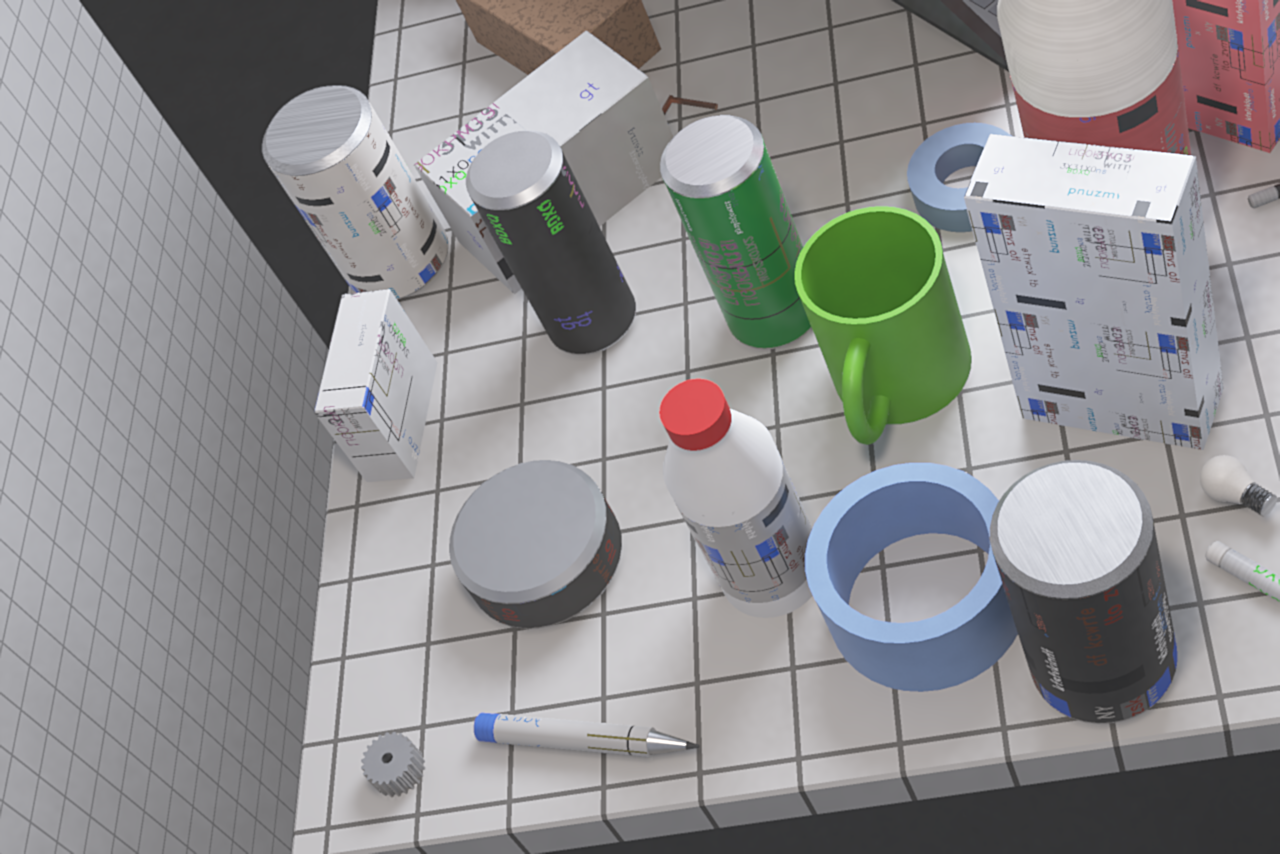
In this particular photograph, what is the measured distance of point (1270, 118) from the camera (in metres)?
1.008

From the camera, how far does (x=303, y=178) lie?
1073 millimetres

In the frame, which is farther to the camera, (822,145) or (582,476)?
(822,145)

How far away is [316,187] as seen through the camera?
1.078 m

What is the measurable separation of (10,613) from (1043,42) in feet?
2.884

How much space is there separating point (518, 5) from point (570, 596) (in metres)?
0.413

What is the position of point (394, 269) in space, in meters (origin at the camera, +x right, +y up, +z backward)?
(-0.143, 0.092, -1.137)

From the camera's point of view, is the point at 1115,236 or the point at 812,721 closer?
the point at 1115,236

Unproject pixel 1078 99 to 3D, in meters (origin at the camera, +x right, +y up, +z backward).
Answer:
(0.196, 0.146, -0.872)

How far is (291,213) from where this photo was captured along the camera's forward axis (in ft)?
8.747

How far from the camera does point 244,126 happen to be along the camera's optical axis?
2802mm

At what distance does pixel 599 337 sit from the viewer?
1.076m

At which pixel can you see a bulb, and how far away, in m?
(1235, 485), 0.902 m

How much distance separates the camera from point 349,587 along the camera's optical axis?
104.9 cm

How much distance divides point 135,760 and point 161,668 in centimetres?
9.2

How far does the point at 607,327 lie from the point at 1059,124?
290 mm

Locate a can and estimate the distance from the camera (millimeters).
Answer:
(1086, 589), 780 millimeters

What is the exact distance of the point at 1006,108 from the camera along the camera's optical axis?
1.101 metres
